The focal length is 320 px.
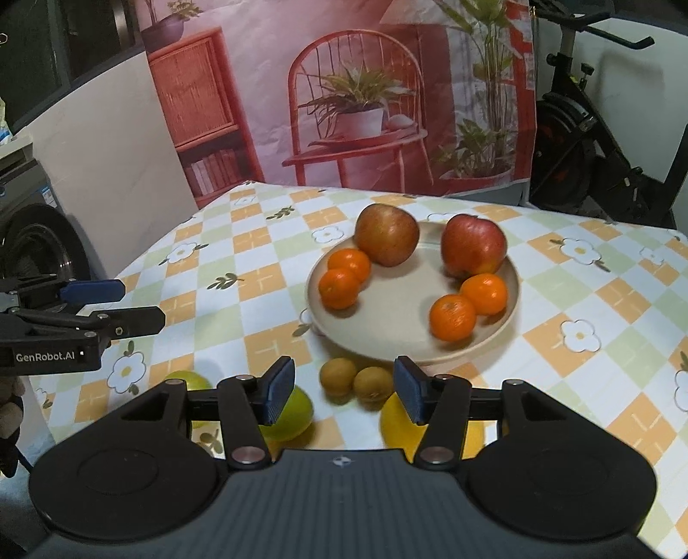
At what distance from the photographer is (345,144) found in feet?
2.86

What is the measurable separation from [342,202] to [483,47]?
839 mm

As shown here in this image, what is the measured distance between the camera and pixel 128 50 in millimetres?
710

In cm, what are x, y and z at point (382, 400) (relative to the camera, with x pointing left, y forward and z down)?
(-2.9, 22.0, 8.4)

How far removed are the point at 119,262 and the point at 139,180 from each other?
38.5cm

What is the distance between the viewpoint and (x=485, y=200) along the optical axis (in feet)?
3.66

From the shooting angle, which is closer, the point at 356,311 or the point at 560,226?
the point at 356,311

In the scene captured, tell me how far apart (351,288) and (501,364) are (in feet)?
0.47

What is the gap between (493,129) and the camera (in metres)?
0.95

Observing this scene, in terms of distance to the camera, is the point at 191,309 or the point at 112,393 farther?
the point at 191,309

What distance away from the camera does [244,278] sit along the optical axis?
373 mm

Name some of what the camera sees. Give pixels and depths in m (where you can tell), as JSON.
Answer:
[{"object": "yellow fruit", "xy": [396, 424], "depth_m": 0.162}, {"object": "green fruit", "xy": [288, 417]}]

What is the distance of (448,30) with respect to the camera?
0.72 meters

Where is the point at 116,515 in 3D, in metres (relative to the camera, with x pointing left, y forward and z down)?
(0.036, 0.031, 0.037)

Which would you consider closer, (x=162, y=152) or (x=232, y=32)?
(x=232, y=32)

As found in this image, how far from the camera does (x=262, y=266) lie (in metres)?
0.39

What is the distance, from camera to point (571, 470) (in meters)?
0.04

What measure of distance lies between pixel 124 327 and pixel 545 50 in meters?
1.49
